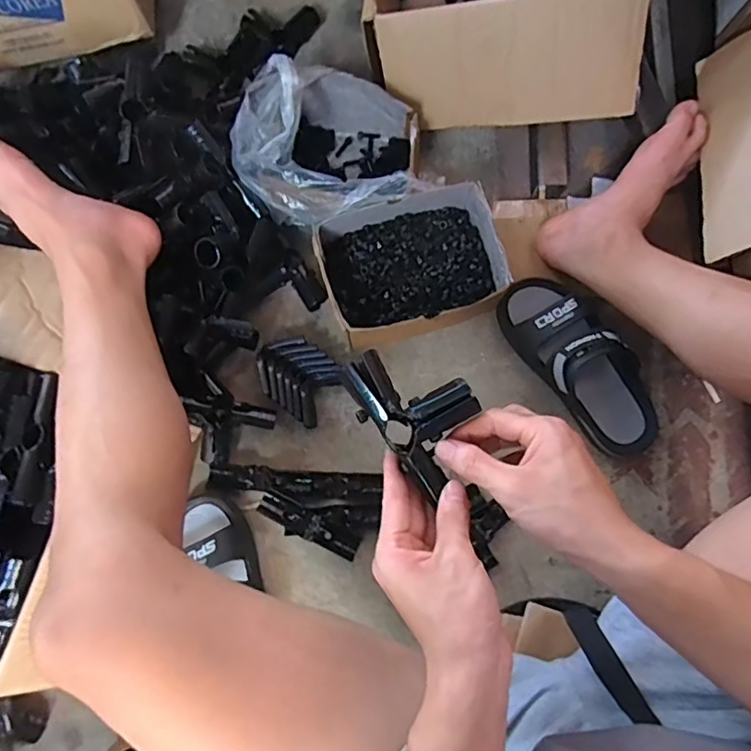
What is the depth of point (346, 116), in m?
0.63
